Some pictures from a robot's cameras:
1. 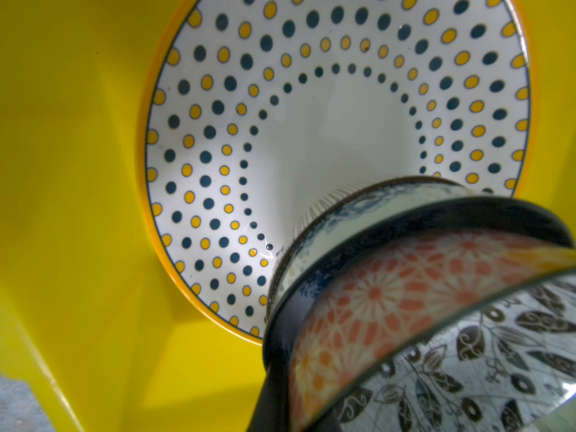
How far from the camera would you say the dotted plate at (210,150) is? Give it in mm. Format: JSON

{"estimate_mm": 129}

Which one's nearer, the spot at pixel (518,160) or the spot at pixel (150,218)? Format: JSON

{"estimate": "spot at pixel (150,218)"}

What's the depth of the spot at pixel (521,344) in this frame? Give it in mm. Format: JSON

{"estimate_mm": 99}

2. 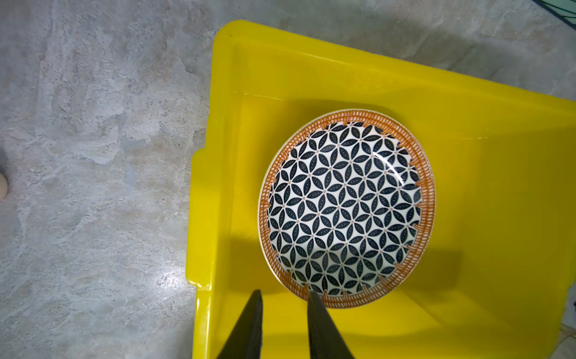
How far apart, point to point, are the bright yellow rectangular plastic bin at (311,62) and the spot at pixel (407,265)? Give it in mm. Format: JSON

{"estimate_mm": 229}

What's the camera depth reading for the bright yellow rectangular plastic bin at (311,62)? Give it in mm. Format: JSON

{"estimate_mm": 140}

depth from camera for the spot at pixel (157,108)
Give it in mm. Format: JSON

{"estimate_mm": 210}

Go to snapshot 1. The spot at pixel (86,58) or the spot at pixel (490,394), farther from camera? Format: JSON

{"estimate": "spot at pixel (86,58)"}

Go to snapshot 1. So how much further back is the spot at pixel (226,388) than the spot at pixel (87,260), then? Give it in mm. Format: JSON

{"estimate_mm": 33}

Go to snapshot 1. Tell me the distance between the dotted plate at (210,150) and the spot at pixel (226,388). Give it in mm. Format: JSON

{"estimate_mm": 137}

